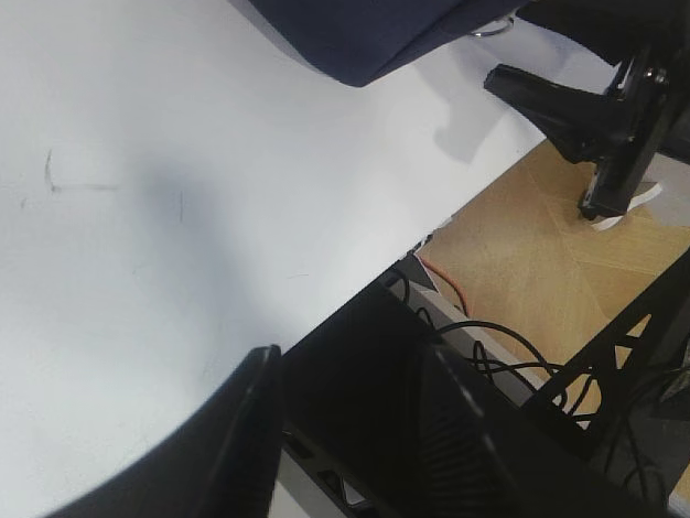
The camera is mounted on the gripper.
**Any wooden floor in view? Answer yes or no.**
Yes

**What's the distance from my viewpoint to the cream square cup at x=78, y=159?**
No cream square cup in view

